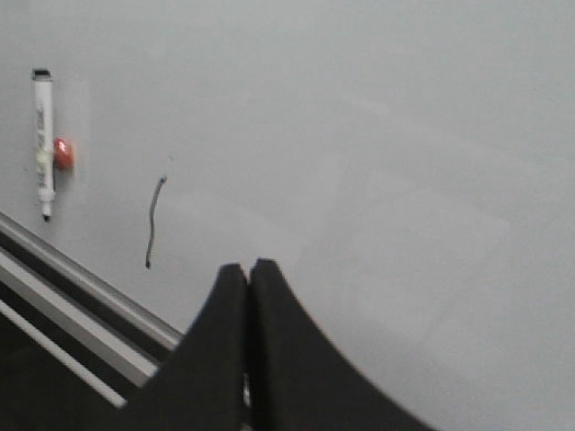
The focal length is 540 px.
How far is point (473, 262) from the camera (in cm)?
29.6
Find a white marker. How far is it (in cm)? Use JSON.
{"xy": [41, 75], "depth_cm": 47.3}
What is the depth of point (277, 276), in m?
0.102
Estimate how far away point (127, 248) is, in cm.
45.4
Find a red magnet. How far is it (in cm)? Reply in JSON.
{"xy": [63, 146], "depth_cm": 47.4}
